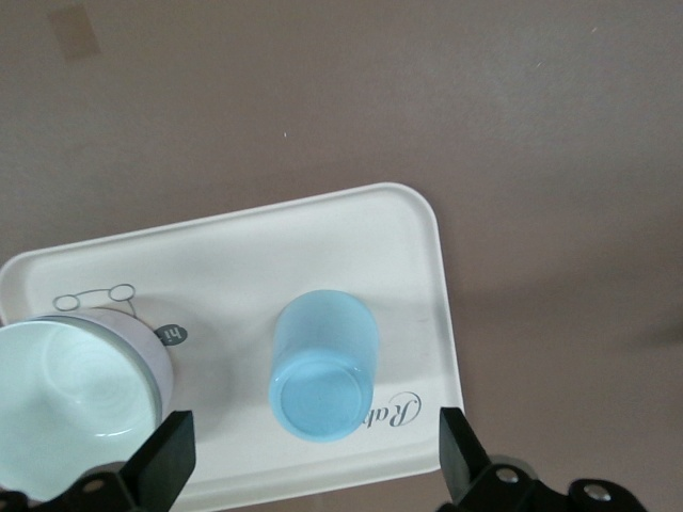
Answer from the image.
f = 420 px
> How far is the white bowl at [69, 373] laterally from where the fingertips are, in inches?
7.2 to the left
> Is the white bowl at [69, 373] still farther away than 2.4in along the line the tool tip is pointing?
Yep.
> remaining gripper advance to the light blue cup at [322, 373], in inches?
1.6
